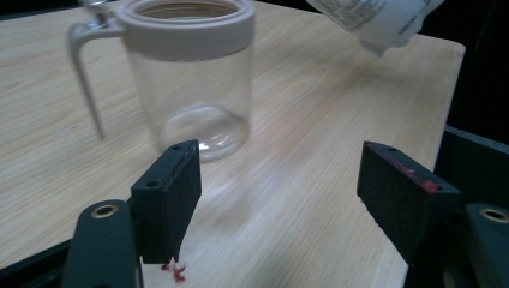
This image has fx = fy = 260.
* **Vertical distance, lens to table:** 133 millimetres.
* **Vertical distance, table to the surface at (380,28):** 57 millimetres.
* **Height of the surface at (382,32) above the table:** 54 millimetres.
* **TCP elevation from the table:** 53 millimetres.
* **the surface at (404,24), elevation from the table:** 63 millimetres.
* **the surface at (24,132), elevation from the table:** 0 millimetres.
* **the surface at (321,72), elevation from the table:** 0 millimetres.
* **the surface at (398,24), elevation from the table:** 62 millimetres.
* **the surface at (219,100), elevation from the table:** 47 millimetres.
